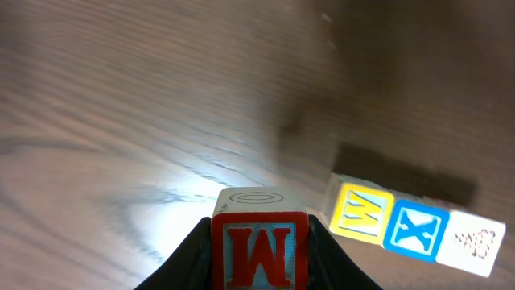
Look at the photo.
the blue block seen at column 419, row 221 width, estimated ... 2.9 cm
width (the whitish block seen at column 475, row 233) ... 2.9 cm
